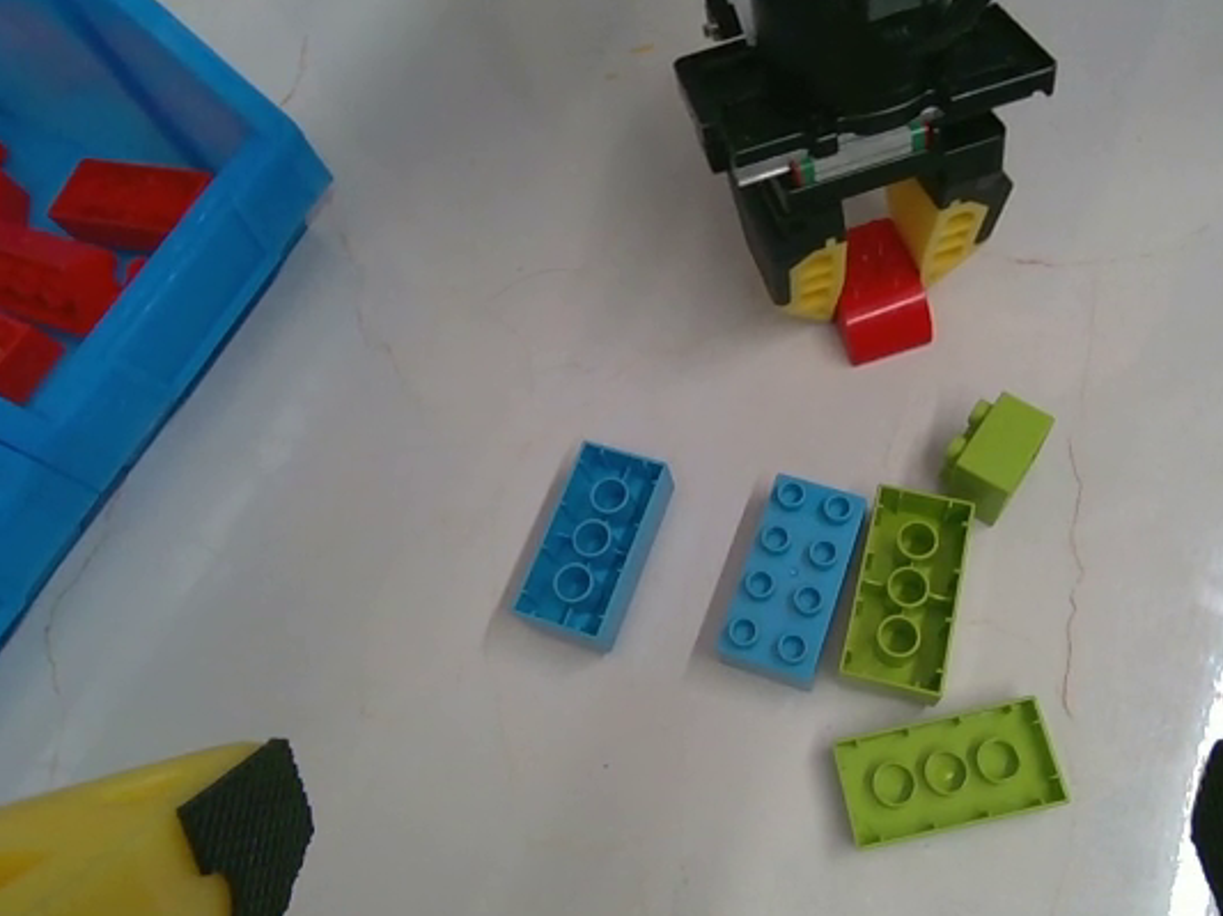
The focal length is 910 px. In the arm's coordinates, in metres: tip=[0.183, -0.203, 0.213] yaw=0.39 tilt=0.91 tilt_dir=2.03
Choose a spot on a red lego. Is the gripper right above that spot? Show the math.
Red lego: at (882, 311)
Going straight down, the gripper lands at: (808, 860)
Offset right in the image ≈ 0.036 m
Offset up in the image ≈ 0.179 m
Image right, in the arm's axes = (cos(yaw), sin(yaw)) = (cos(0.39), sin(0.39)) = (0.925, 0.380)
Image up, in the arm's axes = (-sin(yaw), cos(yaw)) = (-0.380, 0.925)
Move = offset right · image right + offset up · image up = 0.036 · (0.925, 0.380) + 0.179 · (-0.380, 0.925) = (-0.035, 0.179) m
Goal = tip + move = (0.183, -0.203) + (-0.035, 0.179) = (0.148, -0.024) m
Distance to move = √((-0.035)² + 0.179²) = 0.182 m
Lined up (within 0.02 m)? 0.182 ≥ 0.02, so no
